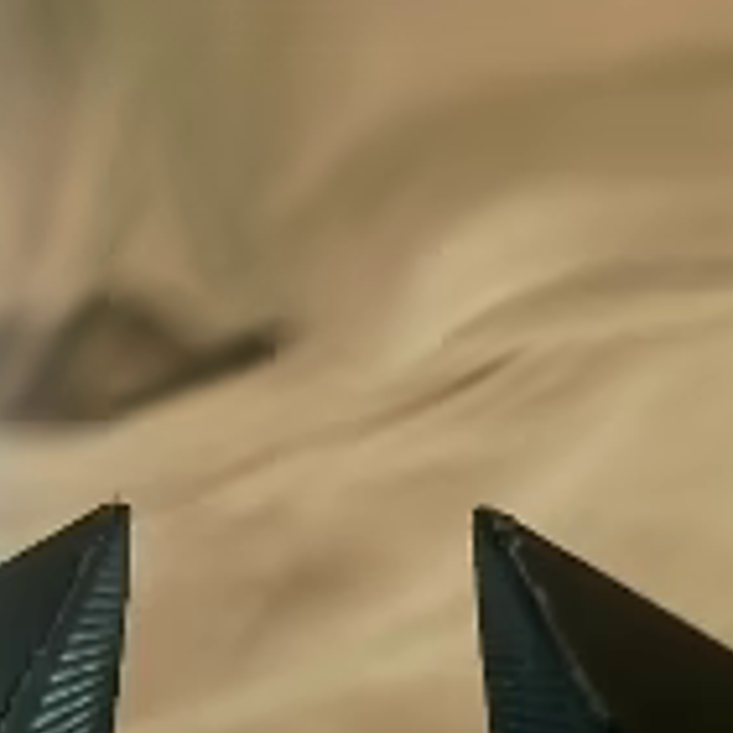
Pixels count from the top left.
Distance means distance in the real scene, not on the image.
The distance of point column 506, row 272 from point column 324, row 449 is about 1.9 in.
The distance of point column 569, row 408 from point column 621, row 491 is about 1.0 in.
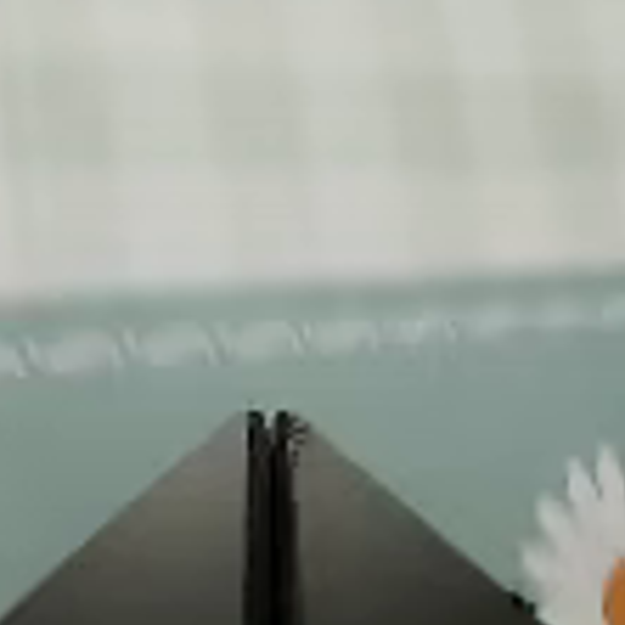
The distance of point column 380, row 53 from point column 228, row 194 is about 3.8 in.
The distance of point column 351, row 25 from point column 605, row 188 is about 5.4 in.
